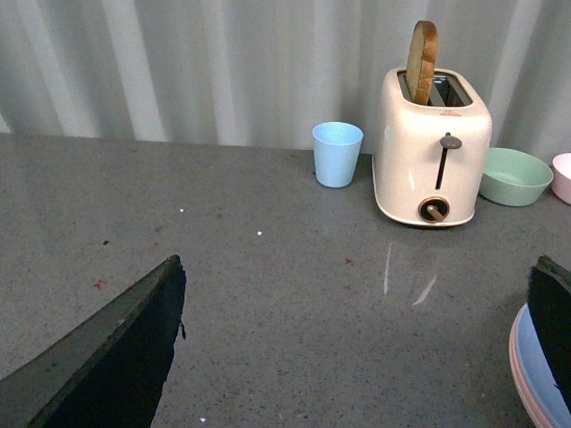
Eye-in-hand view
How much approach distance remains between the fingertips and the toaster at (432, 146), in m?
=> Looks like 0.38 metres.
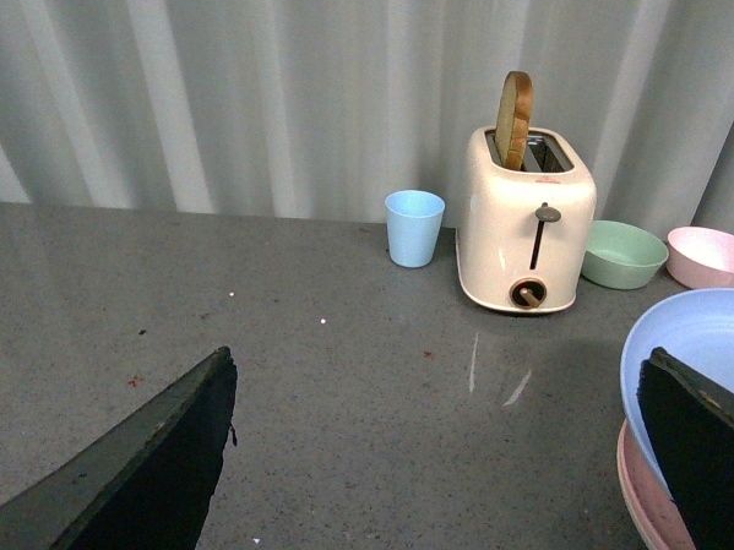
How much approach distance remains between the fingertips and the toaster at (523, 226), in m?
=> Looks like 0.38 metres.
